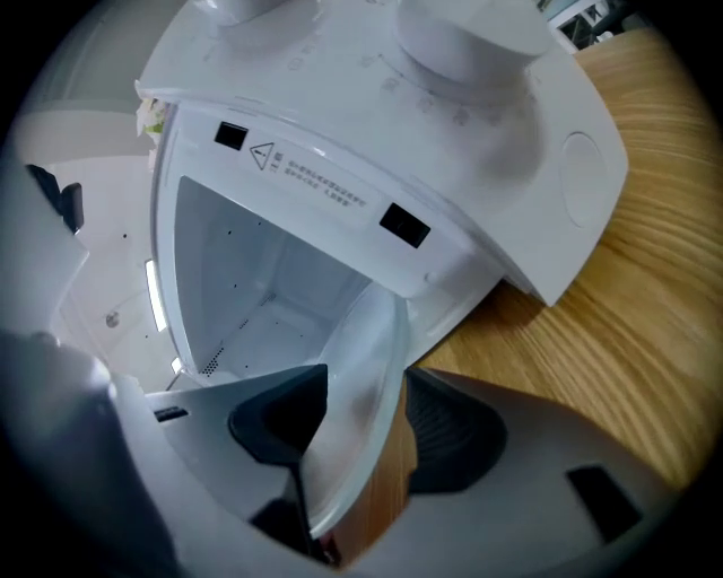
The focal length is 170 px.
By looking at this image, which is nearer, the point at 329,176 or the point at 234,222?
the point at 329,176

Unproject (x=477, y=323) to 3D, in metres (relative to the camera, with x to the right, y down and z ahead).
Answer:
(0.076, 0.027, 0.103)

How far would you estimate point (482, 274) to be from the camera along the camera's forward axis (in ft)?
0.262

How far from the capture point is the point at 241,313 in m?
0.265

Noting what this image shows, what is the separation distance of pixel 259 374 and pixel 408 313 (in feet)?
0.916

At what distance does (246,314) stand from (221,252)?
0.540 feet

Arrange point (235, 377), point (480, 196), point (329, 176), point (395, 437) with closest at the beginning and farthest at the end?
point (480, 196) → point (329, 176) → point (395, 437) → point (235, 377)

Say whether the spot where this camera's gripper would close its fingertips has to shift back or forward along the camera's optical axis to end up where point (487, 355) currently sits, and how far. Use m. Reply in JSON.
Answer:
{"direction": "back", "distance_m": 0.022}

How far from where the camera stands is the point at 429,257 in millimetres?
78

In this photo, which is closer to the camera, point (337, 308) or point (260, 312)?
point (260, 312)

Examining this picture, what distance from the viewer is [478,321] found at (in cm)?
10.3

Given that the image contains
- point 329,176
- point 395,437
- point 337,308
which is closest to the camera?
point 329,176

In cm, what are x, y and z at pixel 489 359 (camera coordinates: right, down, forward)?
(7.2, 4.4, 8.2)

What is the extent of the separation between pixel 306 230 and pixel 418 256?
2.14 inches

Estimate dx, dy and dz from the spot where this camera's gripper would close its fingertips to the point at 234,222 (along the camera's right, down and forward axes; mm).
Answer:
(-144, -123, 55)

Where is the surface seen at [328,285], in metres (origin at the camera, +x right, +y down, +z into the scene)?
(-0.081, 0.002, 0.363)

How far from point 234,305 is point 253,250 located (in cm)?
9.7

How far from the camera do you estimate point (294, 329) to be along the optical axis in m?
0.352

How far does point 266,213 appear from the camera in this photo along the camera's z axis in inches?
2.86

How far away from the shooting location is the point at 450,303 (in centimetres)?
8.9

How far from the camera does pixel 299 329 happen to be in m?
0.360

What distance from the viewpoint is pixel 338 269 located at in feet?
1.127

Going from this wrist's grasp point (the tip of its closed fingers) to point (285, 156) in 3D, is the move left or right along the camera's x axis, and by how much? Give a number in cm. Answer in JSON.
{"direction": "left", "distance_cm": 2.8}

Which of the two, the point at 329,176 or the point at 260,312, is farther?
the point at 260,312

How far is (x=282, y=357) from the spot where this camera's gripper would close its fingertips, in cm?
25.3

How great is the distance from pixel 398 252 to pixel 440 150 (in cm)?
4.7

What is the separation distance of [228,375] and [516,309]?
0.343 meters
